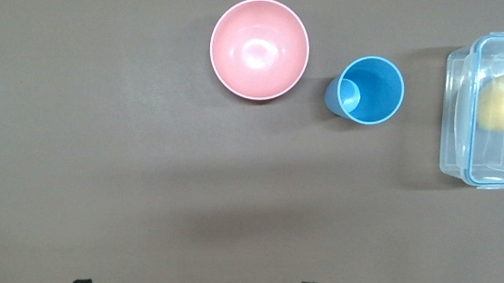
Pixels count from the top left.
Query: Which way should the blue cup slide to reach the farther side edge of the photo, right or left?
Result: Left.
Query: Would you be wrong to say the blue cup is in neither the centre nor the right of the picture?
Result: Yes.
